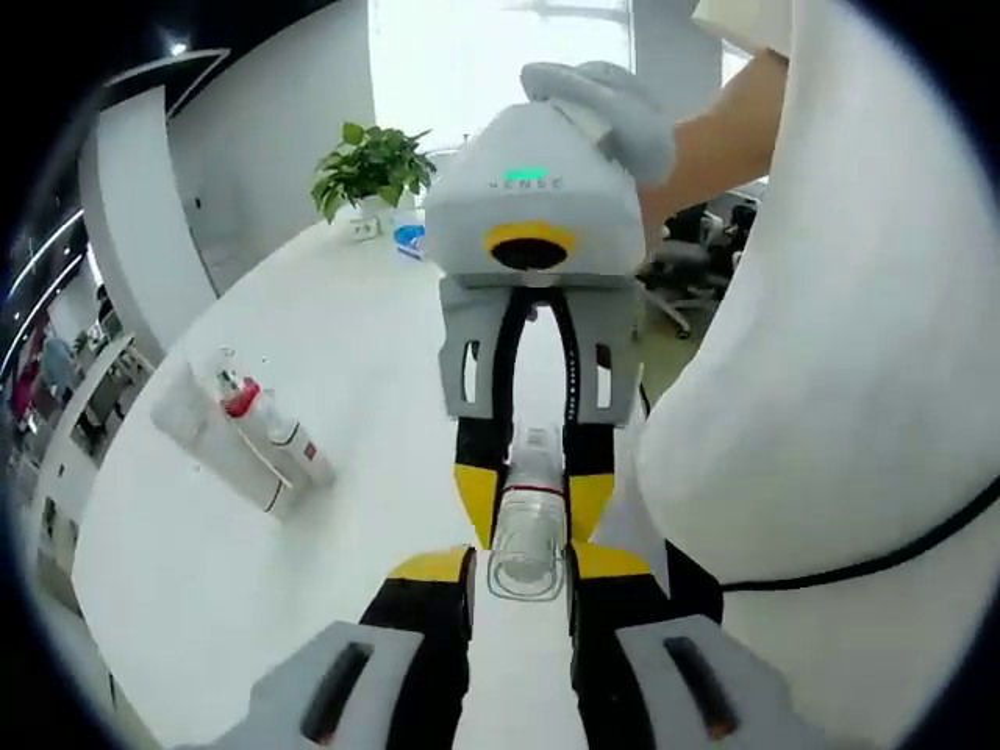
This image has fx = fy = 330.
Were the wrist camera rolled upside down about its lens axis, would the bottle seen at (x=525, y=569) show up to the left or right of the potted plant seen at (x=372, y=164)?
Left.
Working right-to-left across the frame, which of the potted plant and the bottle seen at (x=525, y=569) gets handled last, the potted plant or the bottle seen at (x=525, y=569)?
The potted plant.
